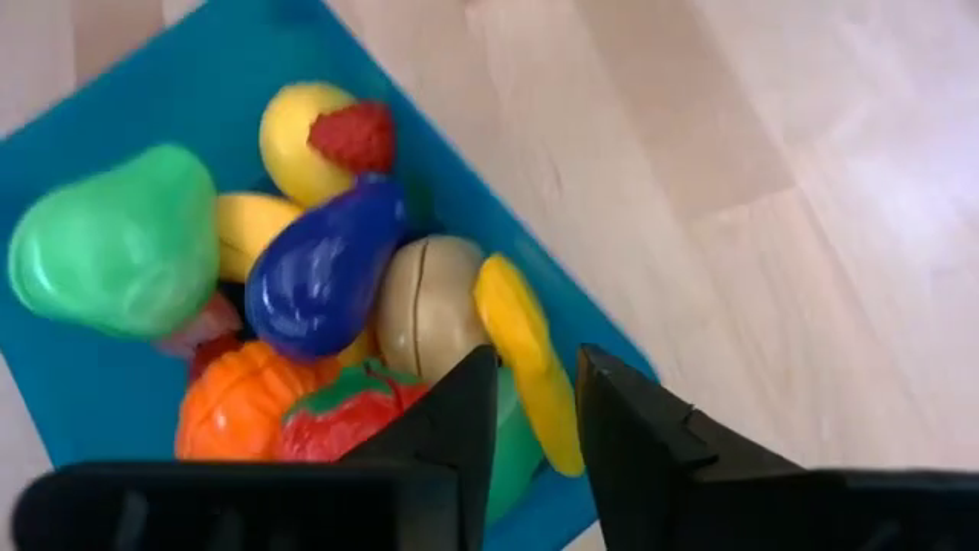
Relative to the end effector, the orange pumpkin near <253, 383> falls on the left.
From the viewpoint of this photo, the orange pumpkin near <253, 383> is 5.2 inches away.
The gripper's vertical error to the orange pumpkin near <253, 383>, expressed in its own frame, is 0.6 inches down.
